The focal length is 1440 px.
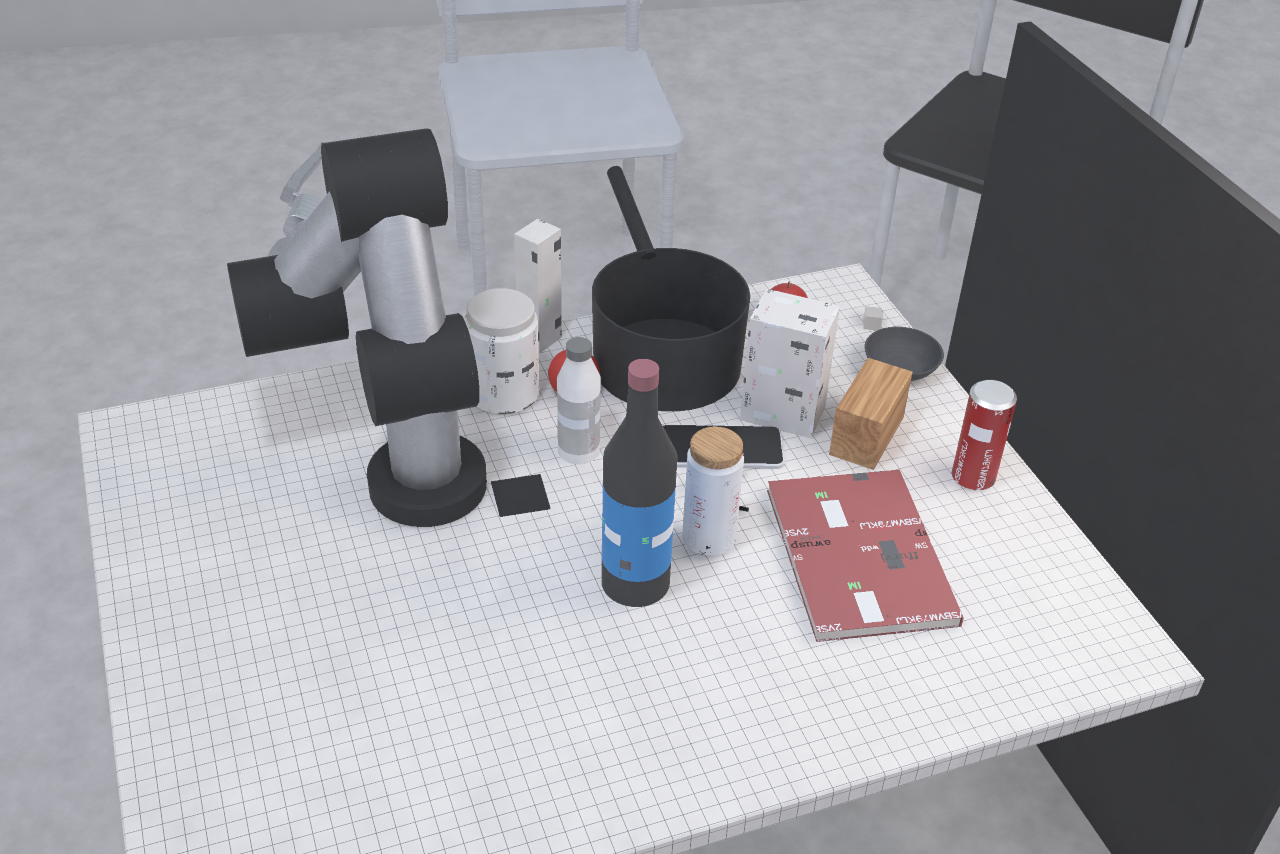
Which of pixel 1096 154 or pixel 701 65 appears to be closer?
pixel 1096 154

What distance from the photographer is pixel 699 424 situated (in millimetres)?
1800

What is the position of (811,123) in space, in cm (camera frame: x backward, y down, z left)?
(-376.3, -79.2, -44.7)

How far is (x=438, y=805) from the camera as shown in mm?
1369

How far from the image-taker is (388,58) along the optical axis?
3971mm

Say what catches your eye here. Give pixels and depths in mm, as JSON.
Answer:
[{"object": "block", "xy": [872, 318], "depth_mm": 1946}, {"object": "bottle", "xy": [578, 404], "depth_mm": 1676}]

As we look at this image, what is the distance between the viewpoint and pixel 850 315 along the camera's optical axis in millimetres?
1983

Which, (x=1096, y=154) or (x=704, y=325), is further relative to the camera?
(x=704, y=325)

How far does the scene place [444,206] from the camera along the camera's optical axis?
1523 mm

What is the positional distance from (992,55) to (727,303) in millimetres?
2528

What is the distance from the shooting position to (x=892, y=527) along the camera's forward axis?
164.9 centimetres

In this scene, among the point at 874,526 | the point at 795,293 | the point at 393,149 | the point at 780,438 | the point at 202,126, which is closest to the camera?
the point at 393,149

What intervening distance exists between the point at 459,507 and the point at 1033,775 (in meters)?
1.10

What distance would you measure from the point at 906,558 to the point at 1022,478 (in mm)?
225

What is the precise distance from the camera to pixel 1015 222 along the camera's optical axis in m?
2.02

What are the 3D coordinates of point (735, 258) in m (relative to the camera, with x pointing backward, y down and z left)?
(-3.280, -0.383, -0.217)

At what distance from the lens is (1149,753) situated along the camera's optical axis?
6.497ft

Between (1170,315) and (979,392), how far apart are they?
0.942ft
